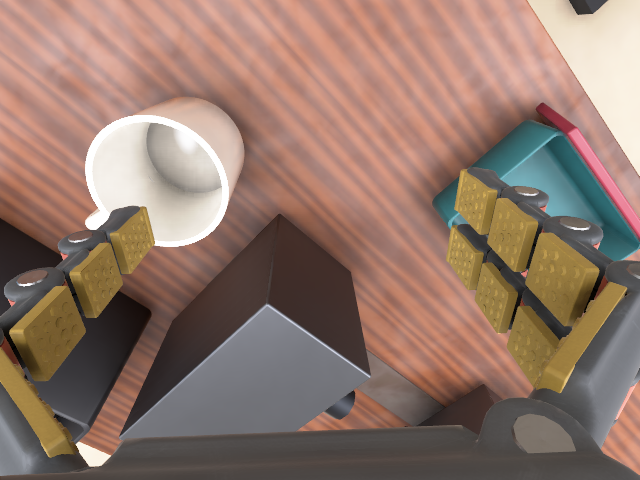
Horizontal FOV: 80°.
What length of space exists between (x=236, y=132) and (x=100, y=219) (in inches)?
4.77

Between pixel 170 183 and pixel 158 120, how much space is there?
0.12 metres

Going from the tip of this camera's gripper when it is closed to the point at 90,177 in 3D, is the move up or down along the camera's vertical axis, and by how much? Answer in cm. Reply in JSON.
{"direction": "up", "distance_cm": 3.1}

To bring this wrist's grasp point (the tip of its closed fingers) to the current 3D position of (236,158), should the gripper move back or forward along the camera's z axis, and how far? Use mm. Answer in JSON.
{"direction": "forward", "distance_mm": 119}

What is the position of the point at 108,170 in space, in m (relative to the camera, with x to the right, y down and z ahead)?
(-0.146, -0.048, 0.263)

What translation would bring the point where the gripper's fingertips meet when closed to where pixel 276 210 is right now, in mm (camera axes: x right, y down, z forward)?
(-34, -19, 194)

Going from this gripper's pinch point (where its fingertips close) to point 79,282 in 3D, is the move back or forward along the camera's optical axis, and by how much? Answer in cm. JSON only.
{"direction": "back", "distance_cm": 5.1}

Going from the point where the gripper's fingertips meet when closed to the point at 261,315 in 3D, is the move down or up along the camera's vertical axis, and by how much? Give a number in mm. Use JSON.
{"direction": "down", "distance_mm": 57}

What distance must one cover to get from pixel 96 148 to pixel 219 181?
0.381ft

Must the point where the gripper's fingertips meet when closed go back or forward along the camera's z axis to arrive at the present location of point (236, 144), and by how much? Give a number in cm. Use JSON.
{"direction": "forward", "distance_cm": 12.9}

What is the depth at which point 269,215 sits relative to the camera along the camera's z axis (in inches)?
14.35

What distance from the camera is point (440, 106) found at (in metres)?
0.32

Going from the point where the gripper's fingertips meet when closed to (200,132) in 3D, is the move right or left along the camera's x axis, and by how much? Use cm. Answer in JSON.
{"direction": "left", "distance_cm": 6.8}

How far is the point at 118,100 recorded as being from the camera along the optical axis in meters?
0.31

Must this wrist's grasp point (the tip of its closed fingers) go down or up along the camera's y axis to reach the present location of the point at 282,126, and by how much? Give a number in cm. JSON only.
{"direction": "up", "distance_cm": 8.8}

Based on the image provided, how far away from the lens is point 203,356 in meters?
0.27

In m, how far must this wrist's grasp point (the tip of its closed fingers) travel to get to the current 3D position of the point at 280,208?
0.20

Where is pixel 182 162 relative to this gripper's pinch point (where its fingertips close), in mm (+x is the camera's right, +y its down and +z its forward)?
(-112, -59, 162)

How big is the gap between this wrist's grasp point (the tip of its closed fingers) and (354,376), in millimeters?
154

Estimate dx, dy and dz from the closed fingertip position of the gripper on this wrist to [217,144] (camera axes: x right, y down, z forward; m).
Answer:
(-0.060, -0.054, 0.083)
